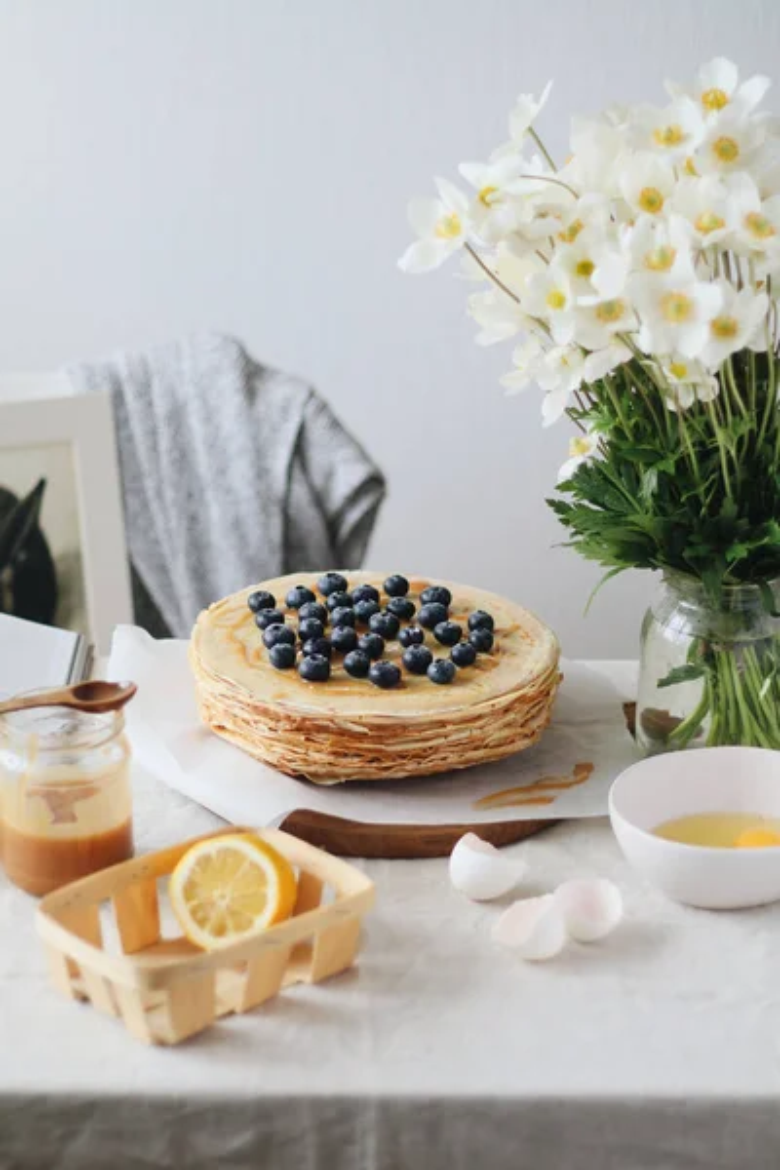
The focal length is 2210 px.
[INFO] the crepe near column 373, row 712 / the lemon slice near column 231, row 890 distance: 0.16 m
[INFO] the wooden basket near column 182, row 974 / the pile of blueberries near column 375, row 630 distance: 0.34 m
[INFO] the point at column 227, row 734 / the point at column 623, row 431 distance: 0.29 m
[INFO] the point at column 545, row 792 / the point at column 574, row 970 distance: 0.18 m
[INFO] distance from camera to the lemon slice: 1.14 m
[INFO] camera-to-wooden basket distance: 1.06 m
[INFO] distance camera to the pile of blueberries: 1.35 m
[INFO] depth to the crepe: 1.25 m
